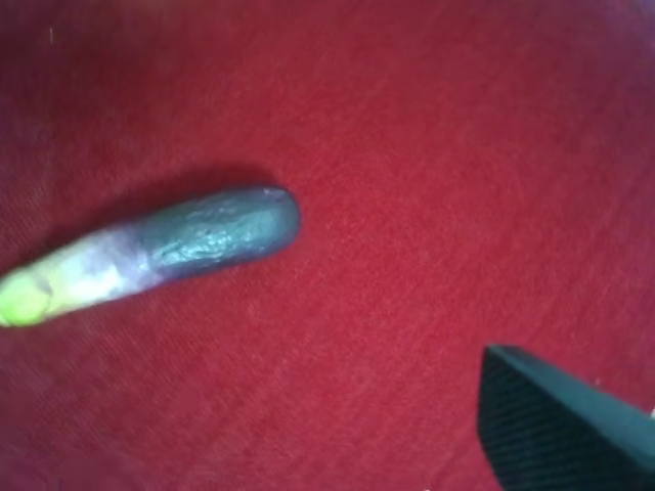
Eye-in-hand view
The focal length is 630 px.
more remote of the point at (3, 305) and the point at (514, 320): the point at (514, 320)
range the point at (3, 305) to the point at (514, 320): 26.6 centimeters
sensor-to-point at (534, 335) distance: 37.5 centimeters
